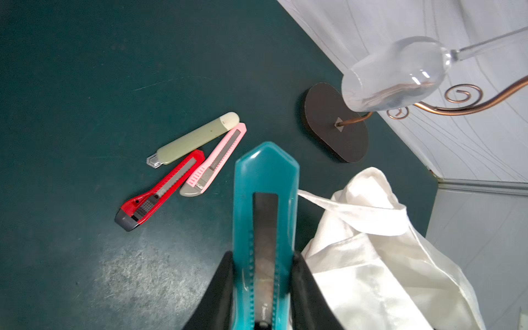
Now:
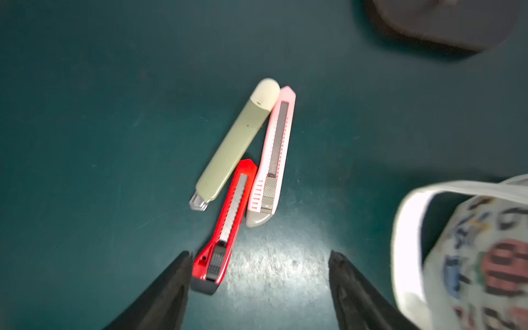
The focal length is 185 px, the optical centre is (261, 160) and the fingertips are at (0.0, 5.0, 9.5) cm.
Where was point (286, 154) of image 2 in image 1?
[226, 160]
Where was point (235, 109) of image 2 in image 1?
[207, 118]
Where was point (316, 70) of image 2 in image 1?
[263, 125]
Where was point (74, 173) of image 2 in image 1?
[69, 94]
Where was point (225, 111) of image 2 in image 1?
[200, 116]
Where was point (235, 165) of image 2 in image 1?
[191, 150]
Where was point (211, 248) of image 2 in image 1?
[146, 196]
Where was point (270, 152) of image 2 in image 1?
[217, 154]
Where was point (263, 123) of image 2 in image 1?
[220, 135]
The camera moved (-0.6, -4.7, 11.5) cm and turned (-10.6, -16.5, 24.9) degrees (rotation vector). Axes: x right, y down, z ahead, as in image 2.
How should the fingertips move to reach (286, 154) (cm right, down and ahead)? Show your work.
Match in image 1: (226, 160)
Lens distortion: small
Corrected for the turn = (226, 160) rotated by (10.6, 16.5, -24.9) degrees = (274, 130)
Shift in y = 130 − 154 = -24 px
Pixels from centre = 130 − 160 = -30 px
Depth = (focal length × move down − pixels from centre × move ahead) / shift = (185 × (-4.7) − (-30) × 11.5) / (-24) = (-869.5 − (-345)) / (-24) = -524.5 / (-24) = 21.9 cm
Right of the camera = (x − centre x) × depth / focal length = (286 − 261) × 21.9 / 185 = 3.0 cm
Down from the camera = (y − centre y) × depth / focal length = (154 − 160) × 21.9 / 185 = -0.7 cm
Offset = (right, down, depth) − fingertips = (3.0, -0.7, 21.9) − (0.0, 5.0, 9.5) = (3.0, -5.7, 12.4) cm
Would closing now pinch that exact spot? no
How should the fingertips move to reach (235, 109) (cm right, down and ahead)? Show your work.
Match in image 1: (207, 118)
Lens distortion: small
Corrected for the turn = (207, 118) rotated by (10.6, 16.5, -24.9) degrees = (239, 100)
Shift in y = 100 − 109 = -9 px, too small to triangulate
Estimated depth ≈ 21.9 cm
Right of the camera ≈ -3.1 cm
Down from the camera ≈ -5.7 cm
Offset = (right, down, depth) − fingertips = (-3.1, -5.7, 21.9) − (0.0, 5.0, 9.5) = (-3.1, -10.7, 12.4) cm
Would closing now pinch that exact spot? no
